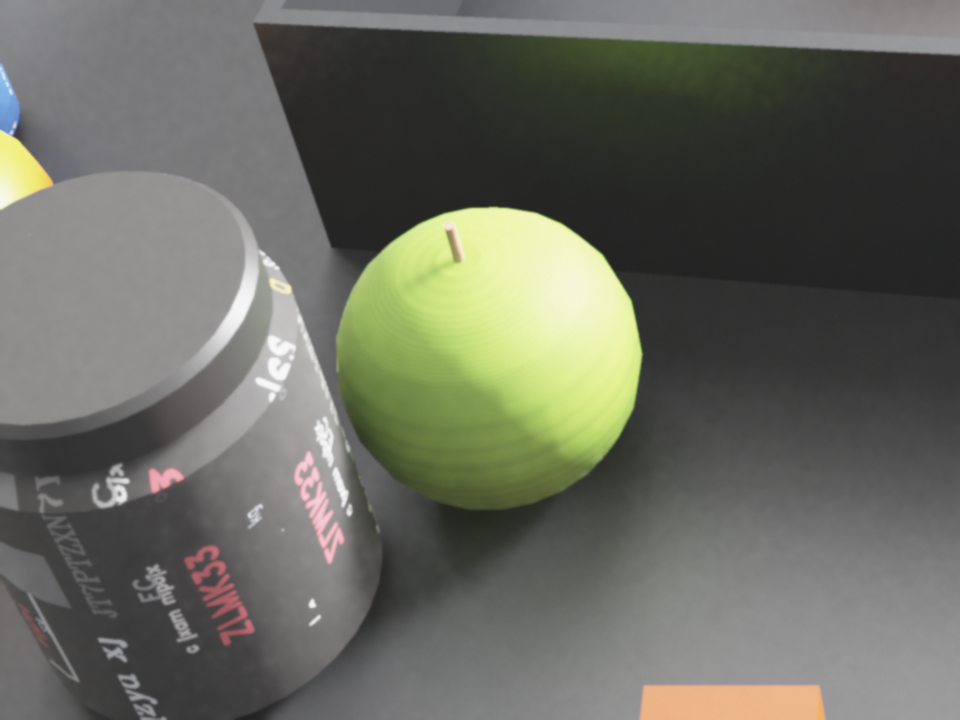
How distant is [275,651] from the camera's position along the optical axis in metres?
0.488

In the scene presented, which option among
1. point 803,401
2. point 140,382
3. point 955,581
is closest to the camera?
point 140,382

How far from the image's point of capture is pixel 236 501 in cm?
45.7

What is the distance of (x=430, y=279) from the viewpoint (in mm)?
495

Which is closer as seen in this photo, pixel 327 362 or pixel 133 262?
pixel 133 262

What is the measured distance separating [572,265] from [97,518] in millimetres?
119

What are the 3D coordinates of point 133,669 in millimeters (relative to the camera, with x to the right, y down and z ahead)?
(-72, 64, 483)

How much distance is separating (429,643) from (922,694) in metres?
0.107

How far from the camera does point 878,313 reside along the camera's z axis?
54.7cm

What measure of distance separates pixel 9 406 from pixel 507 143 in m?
0.160

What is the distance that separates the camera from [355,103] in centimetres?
55.9

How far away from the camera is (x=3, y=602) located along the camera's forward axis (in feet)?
1.776

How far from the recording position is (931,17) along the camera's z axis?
61.1 centimetres

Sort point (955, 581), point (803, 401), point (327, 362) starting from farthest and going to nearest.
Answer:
point (327, 362), point (803, 401), point (955, 581)

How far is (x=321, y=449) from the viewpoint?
0.479 metres

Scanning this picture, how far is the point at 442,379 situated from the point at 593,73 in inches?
3.41

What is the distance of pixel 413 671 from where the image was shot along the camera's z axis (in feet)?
1.652

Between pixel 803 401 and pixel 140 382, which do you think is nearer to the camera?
pixel 140 382

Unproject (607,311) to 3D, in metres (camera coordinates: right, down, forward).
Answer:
(0.027, -0.010, 0.500)

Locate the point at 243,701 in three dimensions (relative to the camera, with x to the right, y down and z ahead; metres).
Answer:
(-0.050, 0.073, 0.494)

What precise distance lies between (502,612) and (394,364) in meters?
0.061

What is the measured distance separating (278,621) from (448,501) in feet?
0.164
